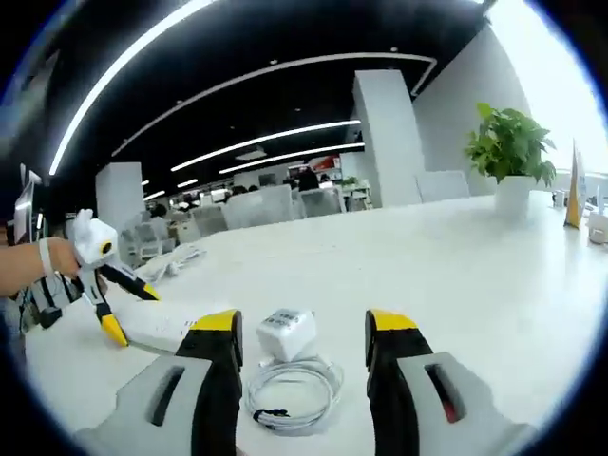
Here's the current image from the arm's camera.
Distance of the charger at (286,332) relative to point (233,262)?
366 mm
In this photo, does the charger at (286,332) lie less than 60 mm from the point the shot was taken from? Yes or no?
No
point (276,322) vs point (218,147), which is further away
Point (218,147)
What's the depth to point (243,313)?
245 mm
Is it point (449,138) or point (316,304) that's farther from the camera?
Point (449,138)
